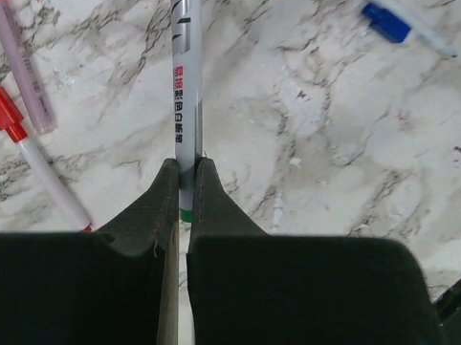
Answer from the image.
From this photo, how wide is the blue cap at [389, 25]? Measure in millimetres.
14 mm

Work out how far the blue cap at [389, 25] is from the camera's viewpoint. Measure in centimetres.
25 cm

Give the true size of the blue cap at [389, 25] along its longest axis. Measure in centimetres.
3 cm

